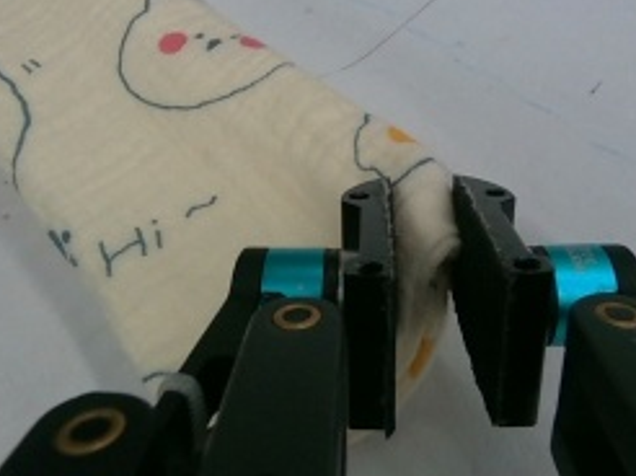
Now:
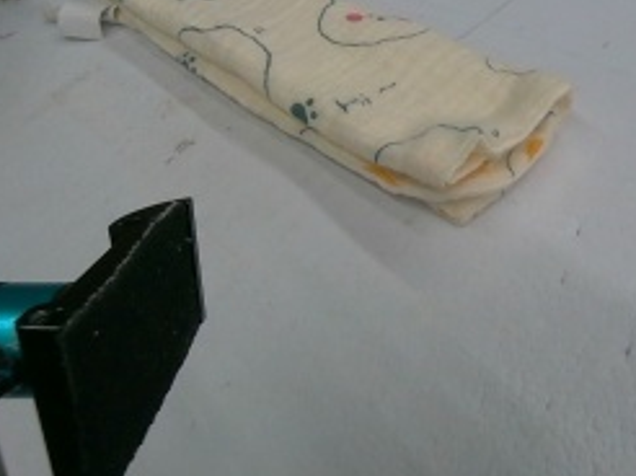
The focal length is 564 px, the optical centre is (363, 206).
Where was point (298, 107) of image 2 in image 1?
[55, 238]
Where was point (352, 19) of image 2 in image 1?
[169, 47]
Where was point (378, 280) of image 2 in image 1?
out of view
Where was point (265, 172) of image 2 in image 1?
[37, 313]
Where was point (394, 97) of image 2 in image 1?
[205, 227]
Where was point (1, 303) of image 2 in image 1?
on the gripper
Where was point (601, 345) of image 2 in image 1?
out of view
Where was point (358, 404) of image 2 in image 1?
out of view
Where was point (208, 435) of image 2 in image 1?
out of view
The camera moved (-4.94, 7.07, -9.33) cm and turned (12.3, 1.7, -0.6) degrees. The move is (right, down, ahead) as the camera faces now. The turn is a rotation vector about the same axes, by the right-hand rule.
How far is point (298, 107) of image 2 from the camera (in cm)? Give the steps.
Same point in image 1: (55, 238)
Lens distortion: small
Without the rotation = (55, 238) rotated by (-12.3, -1.7, 0.6) degrees = (20, 361)
Disparity in x = 20 - 298 = -278 px
Pixels from centre = 20 - 363 = -343 px
Depth = (focal length * move right - pixels from centre * move ahead) / disparity = (564 * (-4.94) - (-343) * (-9.33)) / (-278) = (-2786.16 - 3200.19) / (-278) = -5986.35 / (-278) = 21.5 cm
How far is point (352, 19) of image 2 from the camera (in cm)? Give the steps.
Same point in image 1: (169, 47)
Lens distortion: small
Without the rotation = (169, 47) rotated by (-12.3, -1.7, 0.6) degrees = (159, 169)
Disparity in x = 159 - 352 = -193 px
Pixels from centre = 159 - 363 = -204 px
Depth = (focal length * move right - pixels from centre * move ahead) / disparity = (564 * (-4.94) - (-204) * (-9.33)) / (-193) = (-2786.16 - 1903.32) / (-193) = -4689.48 / (-193) = 24.3 cm
